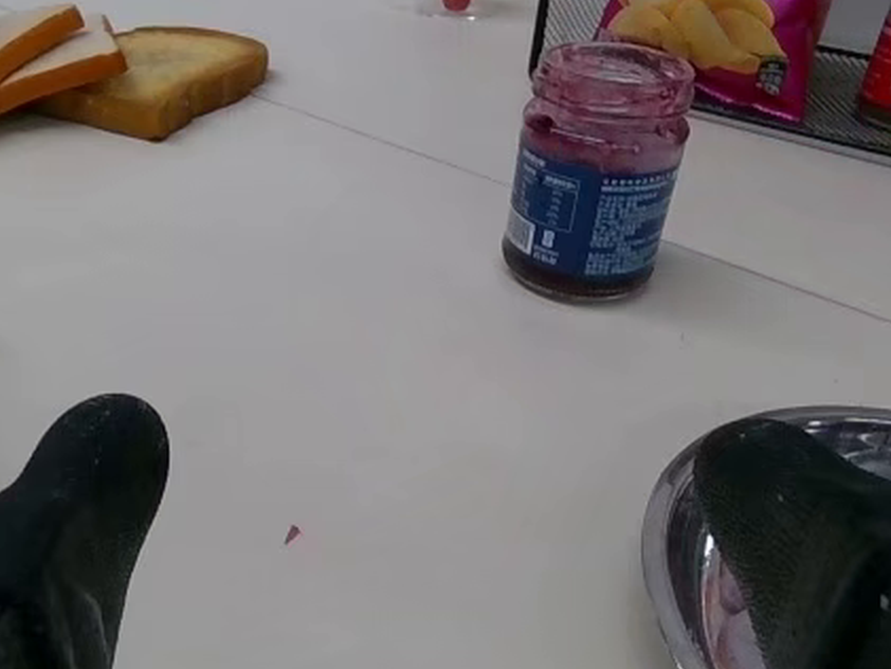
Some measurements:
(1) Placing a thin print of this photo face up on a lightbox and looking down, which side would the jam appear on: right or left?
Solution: Right
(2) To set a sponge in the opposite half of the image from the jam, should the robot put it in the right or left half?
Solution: Left
